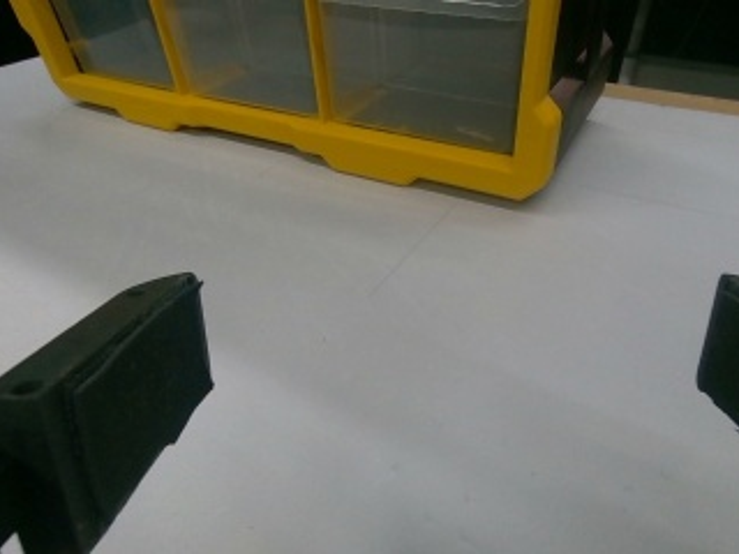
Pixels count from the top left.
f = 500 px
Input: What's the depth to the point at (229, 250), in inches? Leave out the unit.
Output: 9.8
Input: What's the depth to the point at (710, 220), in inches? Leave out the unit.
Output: 9.5
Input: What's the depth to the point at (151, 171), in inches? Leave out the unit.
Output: 12.6
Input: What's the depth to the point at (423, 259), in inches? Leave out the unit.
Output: 9.1
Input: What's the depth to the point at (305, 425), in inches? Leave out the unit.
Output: 6.6
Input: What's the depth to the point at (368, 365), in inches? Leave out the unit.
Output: 7.3
